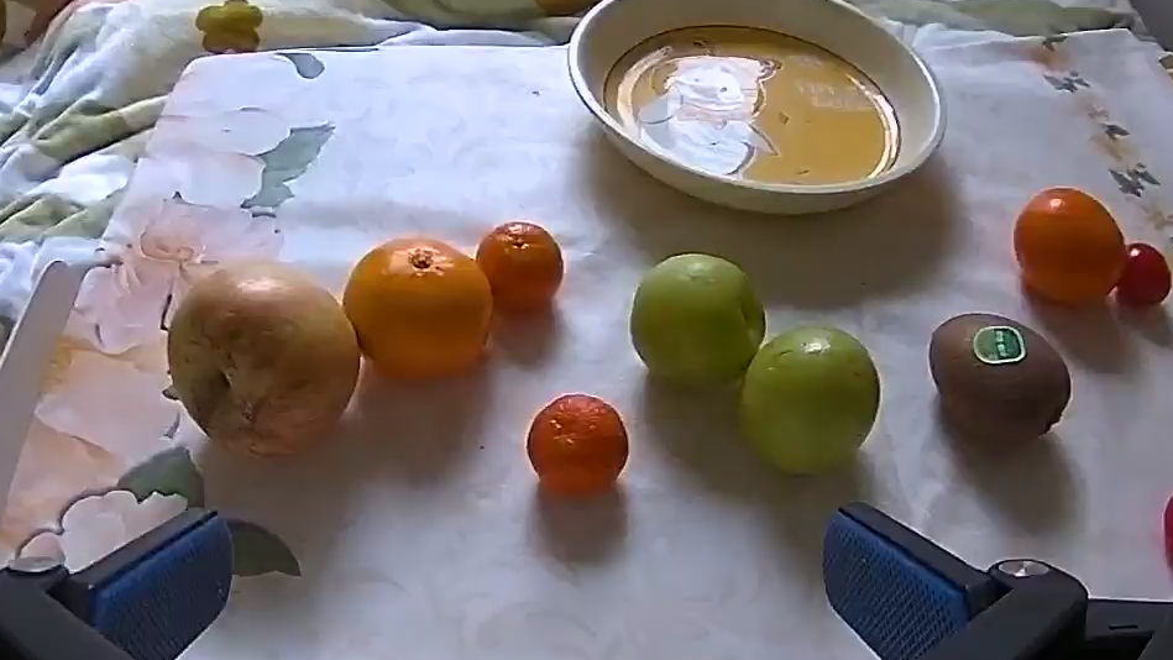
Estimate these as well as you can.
### The yellow apple at (262, 359), the small mandarin at (577, 441): which is bigger in real life?
the yellow apple

### How far should the small mandarin at (577, 441) move left/right, up/down and forward/back, in the camera's frame, to reach where the orange at (417, 305) is?
left: 57 millimeters / up: 46 millimeters / forward: 25 millimeters

### The small mandarin at (577, 441): which way does the yellow apple at (262, 359) have to move to get there, right or left?
right

